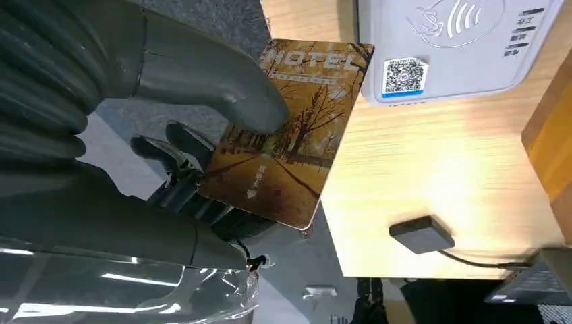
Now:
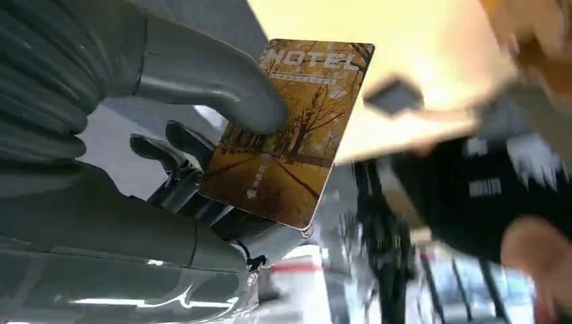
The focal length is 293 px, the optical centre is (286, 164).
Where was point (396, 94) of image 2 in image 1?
[427, 233]
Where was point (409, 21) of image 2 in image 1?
[455, 171]
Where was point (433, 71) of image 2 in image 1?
[470, 218]
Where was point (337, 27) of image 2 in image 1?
[380, 161]
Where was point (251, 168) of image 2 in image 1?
moved
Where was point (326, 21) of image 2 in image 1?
[371, 154]
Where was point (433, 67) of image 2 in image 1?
[470, 215]
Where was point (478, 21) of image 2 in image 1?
[527, 185]
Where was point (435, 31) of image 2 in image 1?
[480, 184]
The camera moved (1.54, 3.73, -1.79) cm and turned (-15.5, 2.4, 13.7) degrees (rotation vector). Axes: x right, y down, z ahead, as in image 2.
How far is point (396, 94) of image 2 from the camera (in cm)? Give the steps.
Same point in image 1: (427, 233)
Lens distortion: small
Without the rotation = (427, 233) rotated by (15.5, -2.4, -13.7) degrees = (413, 120)
Parallax in y = 120 - 94 = 26 px
Pixels from centre = 120 - 164 = -44 px
Depth = (focal length × move down - pixels from centre × move ahead) / parallax = (293 × 3.73 - (-44) × (-1.79)) / 26 = (1092.89 - 78.76) / 26 = 1014.13 / 26 = 39.0 cm
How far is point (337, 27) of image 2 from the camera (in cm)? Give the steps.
Same point in image 1: (380, 161)
Lens distortion: small
Without the rotation = (380, 161) rotated by (15.5, -2.4, -13.7) degrees = (358, 59)
Parallax in y = 59 - 27 = 32 px
Pixels from centre = 59 - 164 = -105 px
Depth = (focal length × move down - pixels from centre × move ahead) / parallax = (293 × 3.73 - (-105) × (-1.79)) / 32 = (1092.89 - 187.95) / 32 = 904.94 / 32 = 28.3 cm
